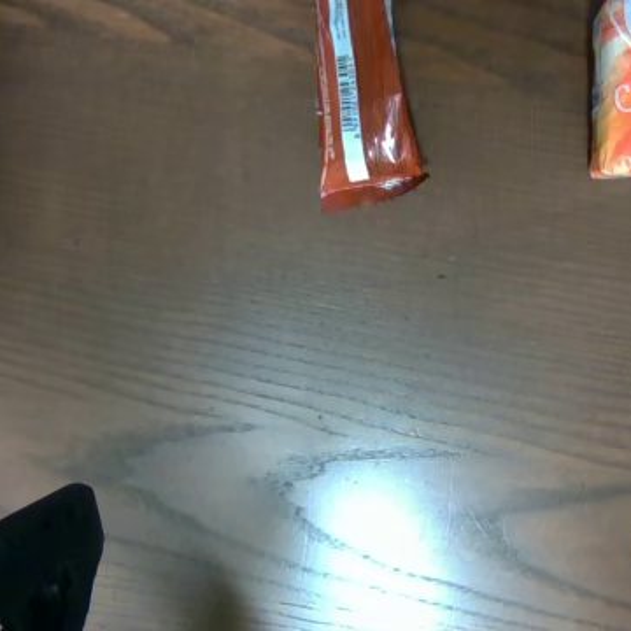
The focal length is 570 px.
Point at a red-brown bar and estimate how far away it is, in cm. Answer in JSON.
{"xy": [361, 97], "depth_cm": 24.9}
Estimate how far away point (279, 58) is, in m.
0.268
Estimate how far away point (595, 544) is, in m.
0.304
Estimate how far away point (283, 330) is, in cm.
29.0
